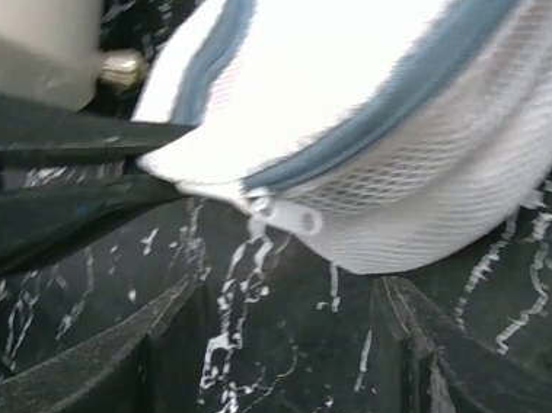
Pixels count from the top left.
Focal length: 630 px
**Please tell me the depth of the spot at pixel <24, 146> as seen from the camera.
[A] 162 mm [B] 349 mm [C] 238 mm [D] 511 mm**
A

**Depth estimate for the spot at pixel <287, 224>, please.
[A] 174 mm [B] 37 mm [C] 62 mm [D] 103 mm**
A

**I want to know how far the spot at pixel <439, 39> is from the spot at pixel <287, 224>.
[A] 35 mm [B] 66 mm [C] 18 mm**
B

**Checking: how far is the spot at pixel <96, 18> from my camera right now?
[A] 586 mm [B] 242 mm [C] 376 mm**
C

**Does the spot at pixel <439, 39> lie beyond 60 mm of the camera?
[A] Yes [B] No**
A

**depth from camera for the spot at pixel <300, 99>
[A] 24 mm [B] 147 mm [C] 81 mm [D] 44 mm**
B

